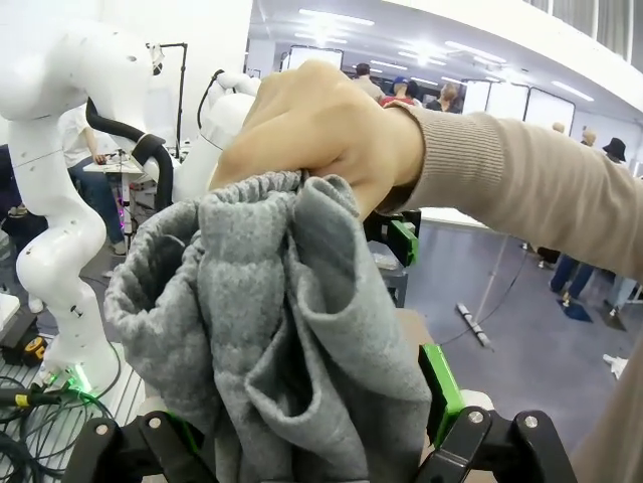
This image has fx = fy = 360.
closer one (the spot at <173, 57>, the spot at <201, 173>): The spot at <201, 173>
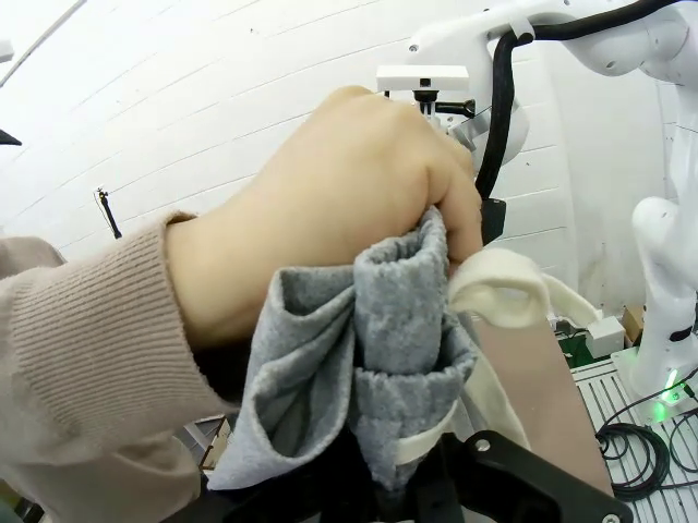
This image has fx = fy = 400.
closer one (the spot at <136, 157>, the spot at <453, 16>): The spot at <453, 16>
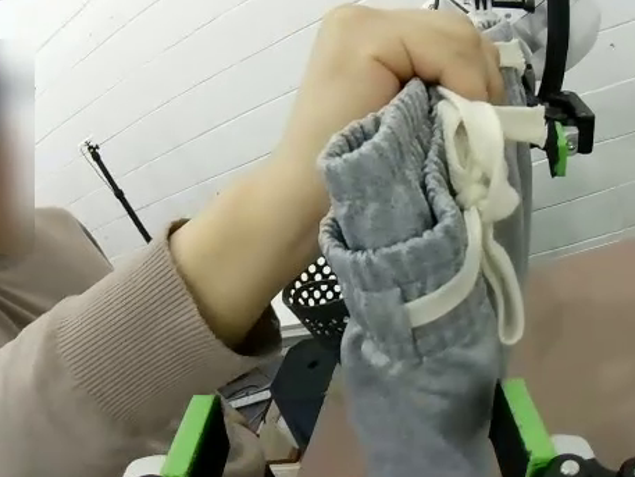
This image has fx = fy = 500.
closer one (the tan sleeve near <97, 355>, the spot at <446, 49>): The spot at <446, 49>
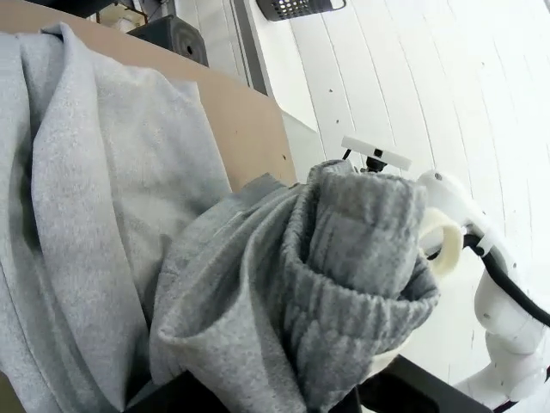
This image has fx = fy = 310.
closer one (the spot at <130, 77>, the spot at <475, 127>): The spot at <130, 77>
